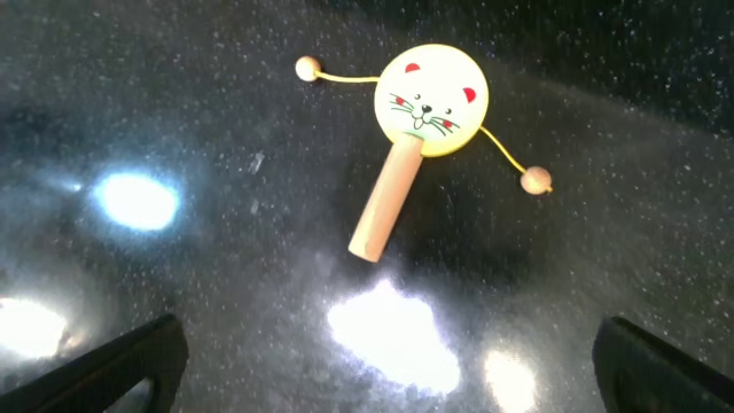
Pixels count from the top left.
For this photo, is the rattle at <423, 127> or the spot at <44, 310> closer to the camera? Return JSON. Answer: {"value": "rattle at <423, 127>"}
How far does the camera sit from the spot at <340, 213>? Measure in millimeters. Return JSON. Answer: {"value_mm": 187}
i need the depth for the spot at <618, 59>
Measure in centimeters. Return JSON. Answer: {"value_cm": 15.8}
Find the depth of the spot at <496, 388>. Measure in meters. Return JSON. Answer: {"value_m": 0.172}
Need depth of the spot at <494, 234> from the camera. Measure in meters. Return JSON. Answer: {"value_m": 0.171}
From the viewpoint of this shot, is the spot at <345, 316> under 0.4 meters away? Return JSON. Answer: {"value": true}
